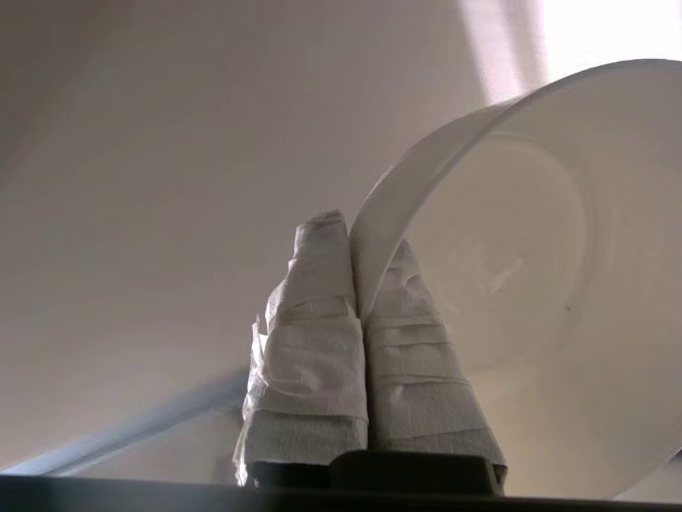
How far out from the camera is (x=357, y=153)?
461 mm

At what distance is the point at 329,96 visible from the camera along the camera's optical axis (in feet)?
1.38

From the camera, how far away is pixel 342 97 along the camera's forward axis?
1.384ft

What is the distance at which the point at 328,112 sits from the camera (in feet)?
1.42

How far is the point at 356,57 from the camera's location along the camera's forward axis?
40.1 centimetres

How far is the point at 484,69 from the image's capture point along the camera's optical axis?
420mm

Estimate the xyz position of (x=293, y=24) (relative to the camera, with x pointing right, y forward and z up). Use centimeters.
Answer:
(-4.0, 37.4, 19.0)

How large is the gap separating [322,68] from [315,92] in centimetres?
2.2

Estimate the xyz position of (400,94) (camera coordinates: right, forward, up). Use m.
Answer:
(0.053, 0.425, 0.147)

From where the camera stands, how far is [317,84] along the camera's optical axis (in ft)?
1.35

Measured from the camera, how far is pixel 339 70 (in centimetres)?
40.5

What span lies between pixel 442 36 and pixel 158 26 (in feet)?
0.80

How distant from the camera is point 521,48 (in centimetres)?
39.7

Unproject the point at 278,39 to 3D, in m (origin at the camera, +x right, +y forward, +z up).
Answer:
(-0.053, 0.379, 0.181)
